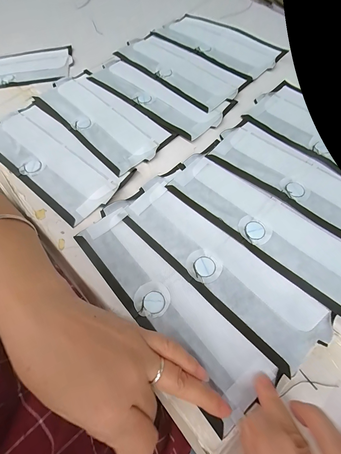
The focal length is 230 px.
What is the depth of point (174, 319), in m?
0.23
